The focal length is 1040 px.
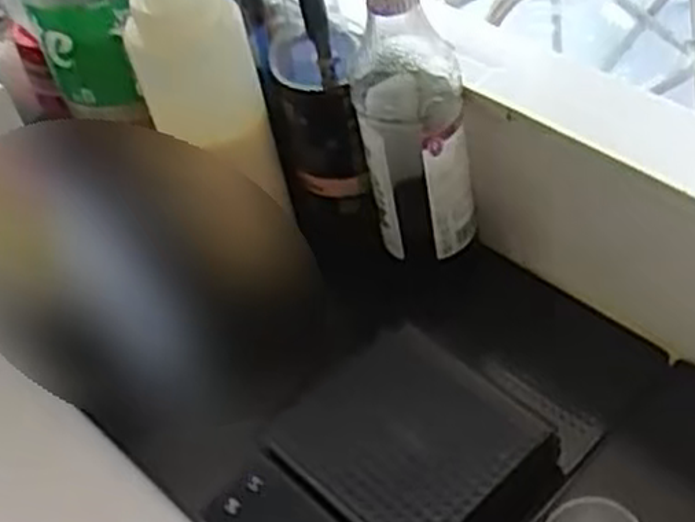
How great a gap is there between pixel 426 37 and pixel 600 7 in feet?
3.120

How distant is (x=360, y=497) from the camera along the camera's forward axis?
613mm

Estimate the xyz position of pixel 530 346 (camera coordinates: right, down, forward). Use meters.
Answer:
(0.135, 0.063, 0.755)

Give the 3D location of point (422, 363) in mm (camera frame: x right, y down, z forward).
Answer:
(48, 65, 656)

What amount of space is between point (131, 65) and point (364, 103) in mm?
162

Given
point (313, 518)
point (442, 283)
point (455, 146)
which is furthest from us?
point (442, 283)

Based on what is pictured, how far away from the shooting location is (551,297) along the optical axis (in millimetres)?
755

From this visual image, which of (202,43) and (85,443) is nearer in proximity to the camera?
(202,43)

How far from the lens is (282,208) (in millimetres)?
776

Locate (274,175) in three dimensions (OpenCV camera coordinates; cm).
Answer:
(-5.3, -6.3, 76.0)

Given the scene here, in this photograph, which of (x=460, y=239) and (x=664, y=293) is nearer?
(x=664, y=293)

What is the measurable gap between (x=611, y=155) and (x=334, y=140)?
0.199 meters

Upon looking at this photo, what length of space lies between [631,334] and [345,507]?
0.798 ft

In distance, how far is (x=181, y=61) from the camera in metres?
0.669

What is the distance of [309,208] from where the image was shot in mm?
776

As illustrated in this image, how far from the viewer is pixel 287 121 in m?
0.728

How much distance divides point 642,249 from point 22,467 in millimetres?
448

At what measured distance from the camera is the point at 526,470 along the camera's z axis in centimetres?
61.8

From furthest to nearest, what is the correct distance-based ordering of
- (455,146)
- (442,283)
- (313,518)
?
(442,283), (455,146), (313,518)

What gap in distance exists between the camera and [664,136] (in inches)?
23.70

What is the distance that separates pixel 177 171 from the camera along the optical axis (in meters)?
0.760

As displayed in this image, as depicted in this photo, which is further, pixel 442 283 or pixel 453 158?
pixel 442 283

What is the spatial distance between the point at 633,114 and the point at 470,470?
23.3 centimetres
